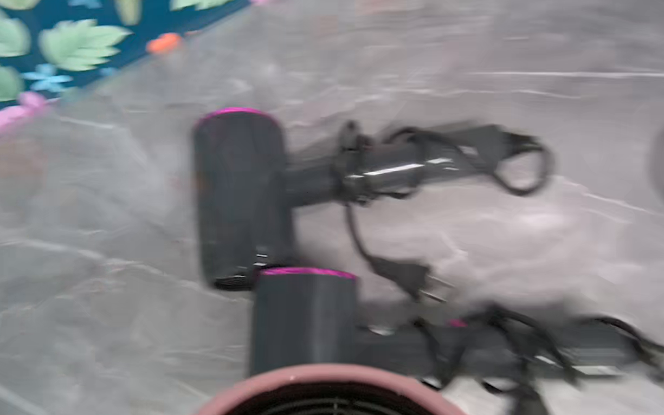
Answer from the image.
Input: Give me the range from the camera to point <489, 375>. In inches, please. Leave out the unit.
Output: 8.5
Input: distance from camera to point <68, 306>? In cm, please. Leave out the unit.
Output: 31.9
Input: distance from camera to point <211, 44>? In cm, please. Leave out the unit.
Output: 40.6
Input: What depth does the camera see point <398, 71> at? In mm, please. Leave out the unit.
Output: 355
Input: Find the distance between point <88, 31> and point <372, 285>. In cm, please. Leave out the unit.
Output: 35.9
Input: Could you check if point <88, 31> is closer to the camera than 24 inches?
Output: yes
